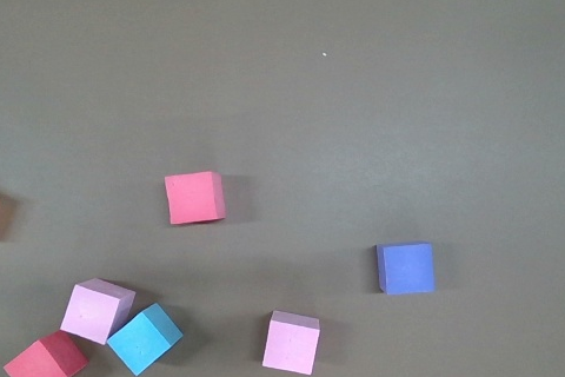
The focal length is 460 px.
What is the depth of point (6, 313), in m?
0.630
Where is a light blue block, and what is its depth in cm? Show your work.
Position in the image: (151, 332)
Opposite edges: (120, 359), (169, 318)
Size in the image = √((169 − 120)² + (359 − 318)²) = 64 px
True size ≈ 7.8 cm
Depth = focal length × true size / size in the image = 460 × 7.8 / 64 = 56.1 cm
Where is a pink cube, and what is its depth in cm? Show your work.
Position in the image: (292, 332)
Opposite edges: (286, 370), (297, 315)
Size in the image = √((297 − 286)² + (370 − 315)²) = 56 px
True size ≈ 7.2 cm
Depth = focal length × true size / size in the image = 460 × 7.2 / 56 = 59.1 cm
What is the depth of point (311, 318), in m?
0.623
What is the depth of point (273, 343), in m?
0.568
